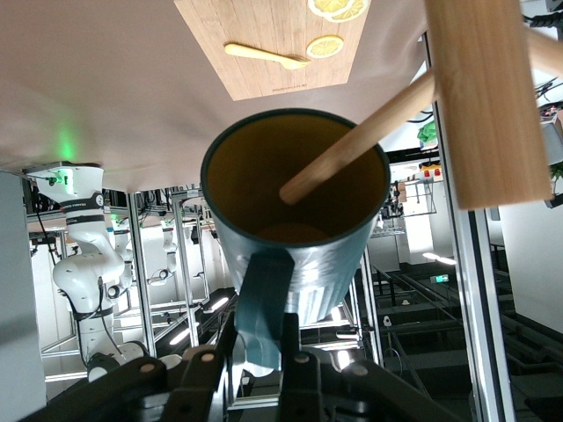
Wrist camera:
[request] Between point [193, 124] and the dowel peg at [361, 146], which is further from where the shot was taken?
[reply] point [193, 124]
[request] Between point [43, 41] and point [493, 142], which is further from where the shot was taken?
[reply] point [43, 41]
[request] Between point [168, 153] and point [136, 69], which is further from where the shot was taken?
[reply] point [168, 153]
